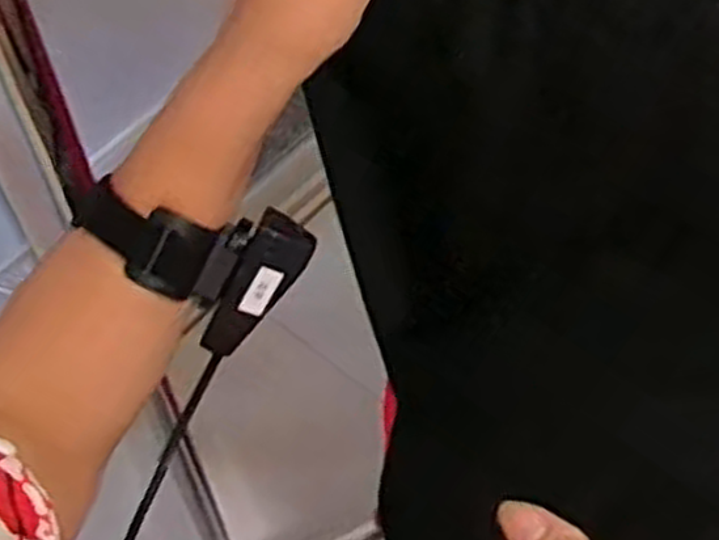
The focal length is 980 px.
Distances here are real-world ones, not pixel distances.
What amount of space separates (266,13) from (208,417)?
98.5 cm

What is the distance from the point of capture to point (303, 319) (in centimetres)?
130.7

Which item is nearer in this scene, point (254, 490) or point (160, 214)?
point (160, 214)

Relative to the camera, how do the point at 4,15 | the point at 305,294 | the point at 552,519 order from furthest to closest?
the point at 305,294
the point at 4,15
the point at 552,519

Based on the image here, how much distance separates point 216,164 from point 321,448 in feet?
3.174

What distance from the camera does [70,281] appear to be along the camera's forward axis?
0.431 metres

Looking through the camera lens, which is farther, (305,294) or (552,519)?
(305,294)

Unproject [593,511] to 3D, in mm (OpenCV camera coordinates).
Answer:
(105, 108, 446)

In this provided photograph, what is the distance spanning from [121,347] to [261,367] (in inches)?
34.14

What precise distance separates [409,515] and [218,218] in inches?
7.69

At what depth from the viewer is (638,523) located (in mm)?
432

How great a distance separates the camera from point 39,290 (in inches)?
17.01

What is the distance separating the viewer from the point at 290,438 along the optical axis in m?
1.330

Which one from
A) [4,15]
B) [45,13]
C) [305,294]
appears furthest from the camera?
[45,13]

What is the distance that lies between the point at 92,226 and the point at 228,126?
0.075 meters

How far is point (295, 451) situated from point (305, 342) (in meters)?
0.150

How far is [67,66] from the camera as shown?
1.586 metres

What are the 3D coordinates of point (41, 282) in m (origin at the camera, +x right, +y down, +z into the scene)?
(-0.143, 0.006, 0.433)

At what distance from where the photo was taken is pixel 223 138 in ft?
1.326

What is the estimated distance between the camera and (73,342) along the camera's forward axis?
44.0cm

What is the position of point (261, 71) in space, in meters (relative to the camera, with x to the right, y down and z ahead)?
(-0.040, -0.081, 0.393)

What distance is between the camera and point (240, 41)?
1.278 ft
